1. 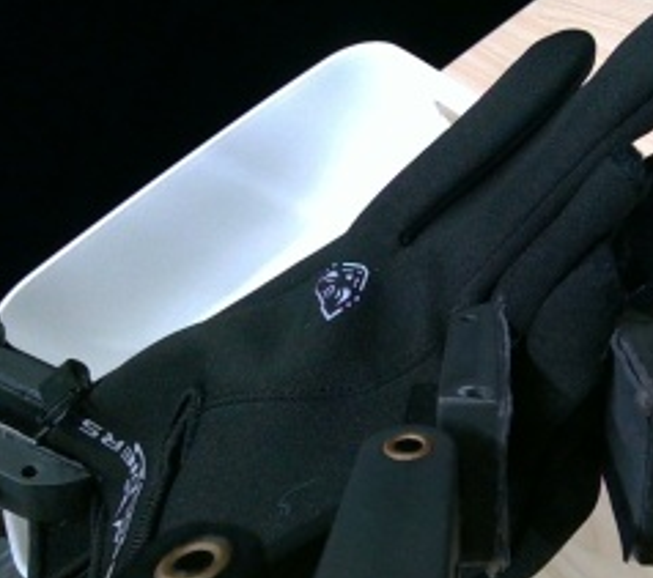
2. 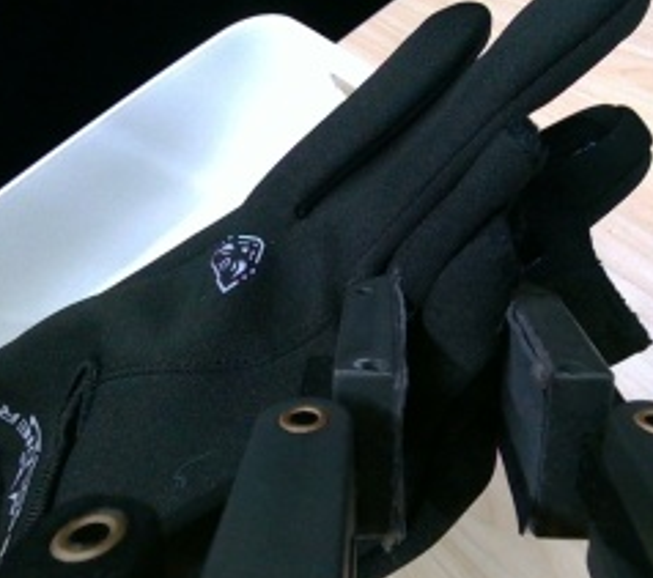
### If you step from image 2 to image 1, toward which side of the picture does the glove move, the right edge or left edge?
right edge

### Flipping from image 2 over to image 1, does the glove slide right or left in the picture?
right

